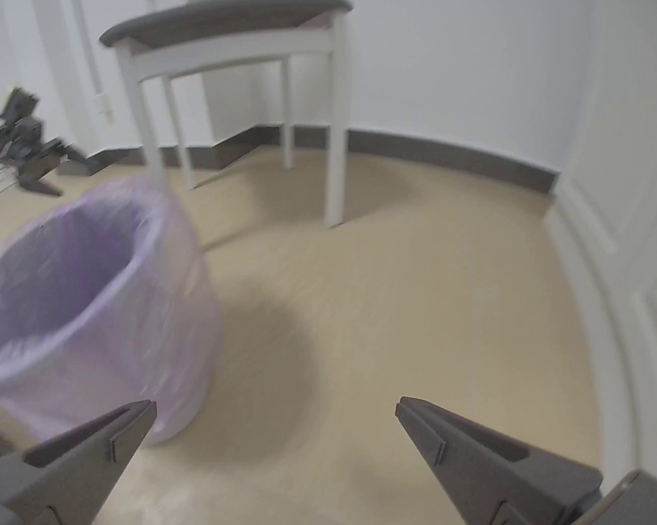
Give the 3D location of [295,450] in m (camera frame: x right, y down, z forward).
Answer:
(-0.030, 0.216, 0.257)

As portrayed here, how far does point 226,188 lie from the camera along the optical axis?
0.74 m

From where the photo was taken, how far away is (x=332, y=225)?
59.3cm

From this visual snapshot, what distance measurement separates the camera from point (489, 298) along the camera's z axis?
448mm

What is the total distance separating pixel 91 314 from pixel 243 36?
415mm

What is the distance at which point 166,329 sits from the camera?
166 millimetres

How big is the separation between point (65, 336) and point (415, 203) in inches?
28.84

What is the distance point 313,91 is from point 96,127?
108.9cm

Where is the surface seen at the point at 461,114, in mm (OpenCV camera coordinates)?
(449, -475, 767)

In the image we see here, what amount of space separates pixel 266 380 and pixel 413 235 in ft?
1.41

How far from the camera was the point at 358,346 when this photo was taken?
1.211 ft

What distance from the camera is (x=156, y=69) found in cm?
27.7

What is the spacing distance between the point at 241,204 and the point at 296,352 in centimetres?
45.9

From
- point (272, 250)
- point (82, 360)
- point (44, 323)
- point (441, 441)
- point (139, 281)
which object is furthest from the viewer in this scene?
point (272, 250)

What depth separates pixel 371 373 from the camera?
13.37 inches

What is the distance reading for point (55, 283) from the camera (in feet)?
0.67

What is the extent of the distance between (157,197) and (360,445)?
34.0 cm

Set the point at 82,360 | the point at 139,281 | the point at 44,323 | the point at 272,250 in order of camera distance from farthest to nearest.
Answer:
the point at 272,250 → the point at 44,323 → the point at 139,281 → the point at 82,360

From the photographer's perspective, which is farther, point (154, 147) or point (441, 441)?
point (154, 147)

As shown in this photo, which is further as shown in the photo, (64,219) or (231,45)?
(231,45)

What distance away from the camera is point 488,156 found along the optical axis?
2.664 ft

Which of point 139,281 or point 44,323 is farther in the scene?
point 44,323

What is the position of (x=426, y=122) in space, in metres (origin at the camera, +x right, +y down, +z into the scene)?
(0.342, -0.467, 0.821)
